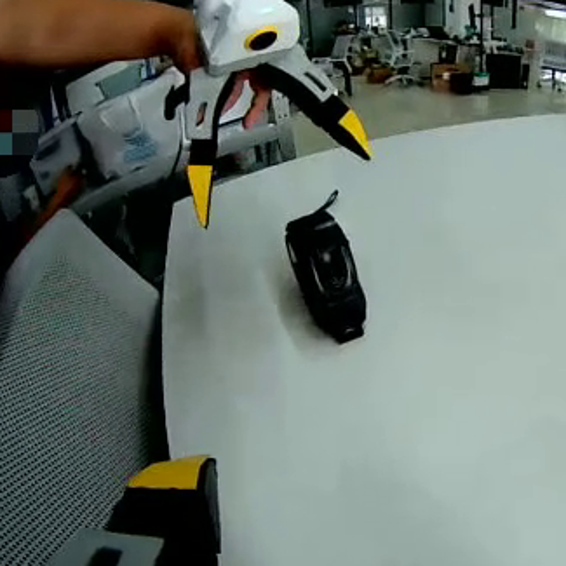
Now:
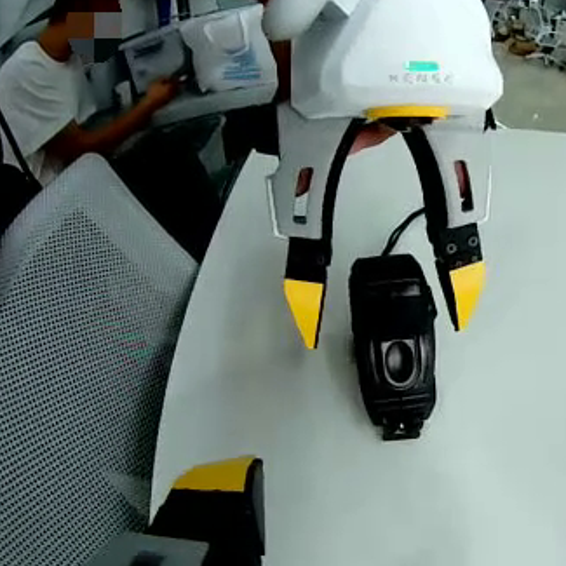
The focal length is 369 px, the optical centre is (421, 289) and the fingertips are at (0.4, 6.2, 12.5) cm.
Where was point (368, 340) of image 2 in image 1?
[308, 262]
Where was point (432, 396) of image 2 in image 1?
[363, 300]
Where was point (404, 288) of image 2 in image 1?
[323, 222]
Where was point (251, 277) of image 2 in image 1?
[207, 280]
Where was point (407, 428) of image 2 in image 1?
[354, 329]
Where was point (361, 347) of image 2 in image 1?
[304, 274]
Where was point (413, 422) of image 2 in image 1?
[357, 322]
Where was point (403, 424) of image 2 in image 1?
[348, 324]
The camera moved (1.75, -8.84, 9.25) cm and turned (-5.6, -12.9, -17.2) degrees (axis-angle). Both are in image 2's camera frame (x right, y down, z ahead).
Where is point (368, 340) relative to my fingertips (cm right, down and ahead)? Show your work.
In image 1: (308, 262)
Lens distortion: small
Corrected for the turn = (308, 262) rotated by (5.6, 12.9, 17.2) degrees = (410, 208)
Disparity in y = 208 - 340 = -132 px
Pixels from centre = 208 - 289 = -81 px
Depth = (focal length · move down - pixels from centre · move ahead) / disparity = (369 · (-8.84) - (-81) · 9.25) / (-132) = (-3261.96 - (-749.25)) / (-132) = -2512.71 / (-132) = 19.0 cm
Right of the camera = (x - centre x) · depth / focal length = (368 - 421) · 19.0 / 369 = -2.7 cm
Down from the camera = (y - centre y) · depth / focal length = (340 - 289) · 19.0 / 369 = 2.6 cm
Offset = (right, down, depth) - fingertips = (-2.7, 2.6, 19.0) - (0.4, 6.2, 12.5) = (-3.1, -3.6, 6.5) cm
Between the fingers? no
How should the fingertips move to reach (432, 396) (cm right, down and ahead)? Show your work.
In image 1: (363, 300)
Lens distortion: small
Corrected for the turn = (363, 300) rotated by (5.6, 12.9, 17.2) degrees = (450, 259)
Disparity in y = 259 - 396 = -137 px
Pixels from centre = 259 - 289 = -30 px
Depth = (focal length · move down - pixels from centre · move ahead) / disparity = (369 · (-8.84) - (-30) · 9.25) / (-137) = (-3261.96 - (-277.5)) / (-137) = -2984.46 / (-137) = 21.8 cm
Right of the camera ≈ 0.7 cm
Down from the camera ≈ 6.5 cm
Offset = (right, down, depth) - fingertips = (0.7, 6.5, 21.8) - (0.4, 6.2, 12.5) = (0.3, 0.3, 9.3) cm
Between the fingers? no
